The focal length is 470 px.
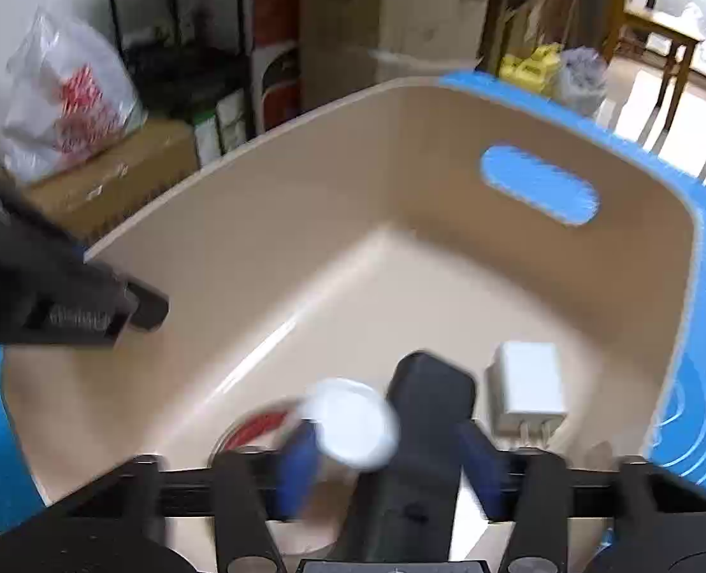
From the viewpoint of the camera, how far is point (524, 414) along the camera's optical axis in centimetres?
22.4

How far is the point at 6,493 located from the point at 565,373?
1.126ft

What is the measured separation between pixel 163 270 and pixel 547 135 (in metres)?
0.221

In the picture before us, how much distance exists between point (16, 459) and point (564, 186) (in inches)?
18.86

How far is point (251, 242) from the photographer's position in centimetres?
24.6

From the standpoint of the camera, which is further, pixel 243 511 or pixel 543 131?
pixel 543 131

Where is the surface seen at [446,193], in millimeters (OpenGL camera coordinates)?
(62, 63, -316)

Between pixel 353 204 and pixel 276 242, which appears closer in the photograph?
pixel 276 242

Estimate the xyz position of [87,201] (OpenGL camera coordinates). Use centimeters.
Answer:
(-50.0, 16.6, -78.7)

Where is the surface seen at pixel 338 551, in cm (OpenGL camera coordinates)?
(-0.8, -10.5, -16.9)

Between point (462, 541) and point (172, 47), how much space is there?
1.094 m

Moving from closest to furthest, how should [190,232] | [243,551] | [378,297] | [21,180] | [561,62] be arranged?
[243,551]
[190,232]
[378,297]
[21,180]
[561,62]

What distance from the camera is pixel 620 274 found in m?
0.253

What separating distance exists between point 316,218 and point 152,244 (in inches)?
4.44

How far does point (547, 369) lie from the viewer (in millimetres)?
240

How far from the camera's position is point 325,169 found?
26.7 centimetres

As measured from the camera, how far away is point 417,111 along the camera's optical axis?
285 millimetres

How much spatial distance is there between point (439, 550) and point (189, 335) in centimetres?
15.7

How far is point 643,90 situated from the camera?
1.886 metres

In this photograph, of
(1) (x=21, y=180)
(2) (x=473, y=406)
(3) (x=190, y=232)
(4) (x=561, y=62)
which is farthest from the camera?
(4) (x=561, y=62)

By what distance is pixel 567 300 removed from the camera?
0.288 metres

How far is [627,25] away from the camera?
1370 mm

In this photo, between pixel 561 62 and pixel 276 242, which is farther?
pixel 561 62
